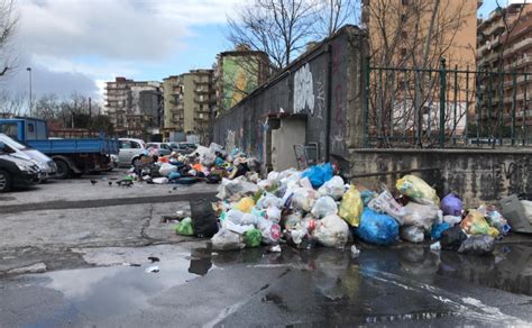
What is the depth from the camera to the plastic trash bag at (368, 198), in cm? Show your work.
Opposite edges: (360, 193), (377, 193)
Physical size across the view ≈ 27.6 cm
Size in the image = 377 - 360 = 17 px
Focal length ≈ 480 px
Depth = focal length × physical size / size in the image = 480 × 27.6 / 17 = 779.3 cm
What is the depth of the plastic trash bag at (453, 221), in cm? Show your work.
Opposite edges: (443, 218), (461, 220)
Physical size across the view ≈ 27.9 cm
Size in the image = √((461 - 443)² + (220 - 218)²) = 18 px
Depth = focal length × physical size / size in the image = 480 × 27.9 / 18 = 744.0 cm
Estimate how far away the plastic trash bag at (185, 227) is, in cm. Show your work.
Opposite edges: (187, 217), (187, 235)
Physical size across the view ≈ 28.9 cm
Size in the image = 235 - 217 = 18 px
Depth = focal length × physical size / size in the image = 480 × 28.9 / 18 = 770.7 cm
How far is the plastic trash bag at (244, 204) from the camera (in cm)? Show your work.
Opposite edges: (250, 196), (240, 211)
Physical size across the view ≈ 28.3 cm
Size in the image = √((250 - 240)² + (211 - 196)²) = 18 px
Depth = focal length × physical size / size in the image = 480 × 28.3 / 18 = 754.7 cm
